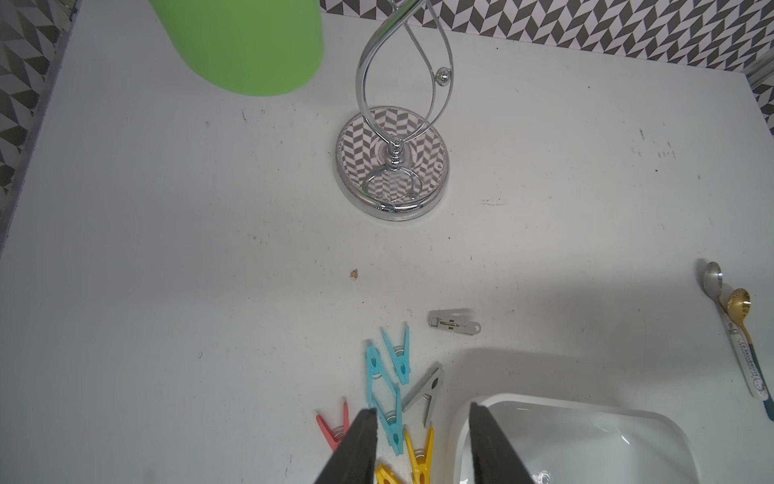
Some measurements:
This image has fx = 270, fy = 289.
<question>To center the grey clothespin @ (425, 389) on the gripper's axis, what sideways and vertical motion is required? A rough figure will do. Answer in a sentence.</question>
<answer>Move the gripper 1 in to the right and 6 in down.</answer>
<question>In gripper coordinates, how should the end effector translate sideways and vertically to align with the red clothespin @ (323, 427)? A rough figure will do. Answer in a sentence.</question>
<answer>The alignment correction needed for the red clothespin @ (323, 427) in the end effector's frame is 3 in to the left and 7 in down.</answer>
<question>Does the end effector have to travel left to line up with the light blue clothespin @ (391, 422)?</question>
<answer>yes</answer>
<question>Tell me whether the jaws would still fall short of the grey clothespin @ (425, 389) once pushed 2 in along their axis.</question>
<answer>yes</answer>
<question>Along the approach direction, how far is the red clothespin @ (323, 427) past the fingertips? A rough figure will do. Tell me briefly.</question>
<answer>Looks like 4 in.</answer>
